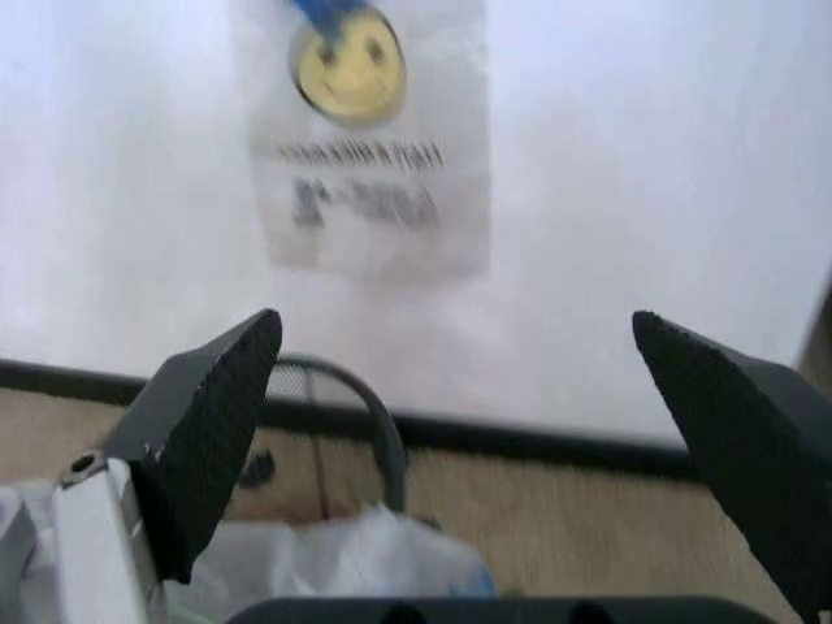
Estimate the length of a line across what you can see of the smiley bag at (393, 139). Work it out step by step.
True size ≈ 28.9 cm
Edges: (247, 139), (488, 139)
Size in the image = 488 - 247 = 241 px
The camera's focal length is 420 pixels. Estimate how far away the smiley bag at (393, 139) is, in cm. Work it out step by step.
Distance = focal length * true size / size in the image = 420 * 28.9 / 241 = 50.4 cm
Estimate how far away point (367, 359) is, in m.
0.61
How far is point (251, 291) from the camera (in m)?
0.60
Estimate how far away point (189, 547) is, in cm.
7.8
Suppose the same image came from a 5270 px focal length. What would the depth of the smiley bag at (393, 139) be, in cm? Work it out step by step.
Distance = focal length * true size / size in the image = 5270 * 28.9 / 241 = 632.0 cm
